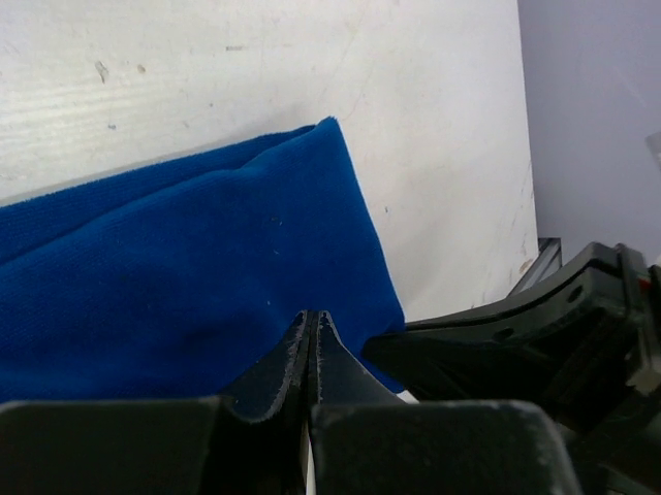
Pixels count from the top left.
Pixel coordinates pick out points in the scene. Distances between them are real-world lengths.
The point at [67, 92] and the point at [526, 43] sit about 524 mm from each other.
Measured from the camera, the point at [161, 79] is 164 mm away.
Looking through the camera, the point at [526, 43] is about 494 mm away.
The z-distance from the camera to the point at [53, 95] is 137 mm.
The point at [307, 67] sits 221 mm from the camera.
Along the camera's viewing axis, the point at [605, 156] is 493 mm out.
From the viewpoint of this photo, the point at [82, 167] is 145 mm away.
